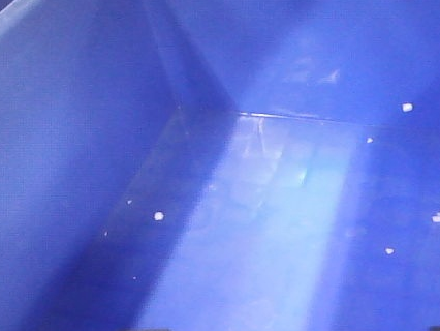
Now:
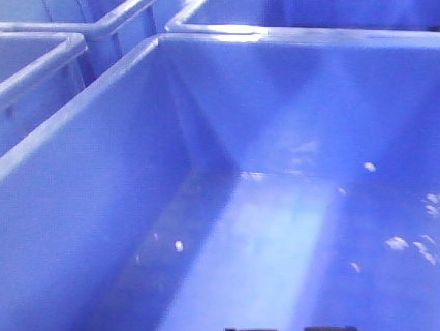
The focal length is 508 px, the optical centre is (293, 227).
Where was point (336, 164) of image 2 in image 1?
[363, 106]
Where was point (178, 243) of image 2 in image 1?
[158, 215]
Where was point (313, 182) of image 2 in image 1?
[332, 128]
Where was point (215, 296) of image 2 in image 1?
[207, 288]
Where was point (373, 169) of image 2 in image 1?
[411, 110]
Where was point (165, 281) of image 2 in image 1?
[143, 267]
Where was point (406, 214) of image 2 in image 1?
out of view
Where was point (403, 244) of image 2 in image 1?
out of view
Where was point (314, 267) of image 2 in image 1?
[336, 249]
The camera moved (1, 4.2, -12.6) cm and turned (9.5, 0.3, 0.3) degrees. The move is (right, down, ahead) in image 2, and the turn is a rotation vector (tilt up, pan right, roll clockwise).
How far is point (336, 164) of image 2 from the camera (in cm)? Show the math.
In image 1: (363, 106)
Lens distortion: small
Without the rotation = (363, 106) rotated by (-9.5, -0.3, -0.3) degrees = (358, 192)
Shift in y = 192 - 164 = 28 px
Pixels from centre = 192 - 227 = -35 px
Depth = (focal length * move down - pixels from centre * move ahead) / shift = (508 * 4.2 - (-35) * (-12.6)) / 28 = (2133.6 - 441) / 28 = 1692.6 / 28 = 60.4 cm
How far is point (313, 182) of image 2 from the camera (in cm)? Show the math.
In image 1: (332, 128)
Lens distortion: small
Without the rotation = (332, 128) rotated by (-9.5, -0.3, -0.3) degrees = (328, 213)
Shift in y = 213 - 182 = 31 px
Pixels from centre = 213 - 227 = -14 px
Depth = (focal length * move down - pixels from centre * move ahead) / shift = (508 * 4.2 - (-14) * (-12.6)) / 31 = (2133.6 - 176.4) / 31 = 1957.2 / 31 = 63.1 cm
